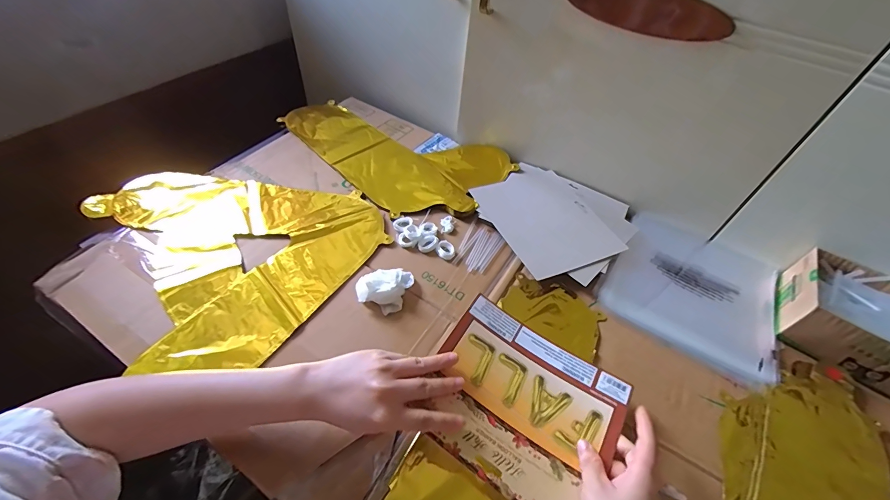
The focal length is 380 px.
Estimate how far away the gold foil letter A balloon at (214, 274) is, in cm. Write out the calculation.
Edges: (89, 217), (368, 202)
Actual span ≈ 38.0 cm
Span in the image = √((368 − 89)² + (217 − 202)²) = 279 px
Distance from the camera = focal length × actual span / span in the image = 380 × 38.0 / 279 = 51.8 cm
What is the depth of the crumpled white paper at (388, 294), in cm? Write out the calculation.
Edges: (355, 283), (413, 283)
Actual span ≈ 7.1 cm
Span in the image = 413 − 355 = 58 px
Distance from the camera = focal length × actual span / span in the image = 380 × 7.1 / 58 = 46.5 cm
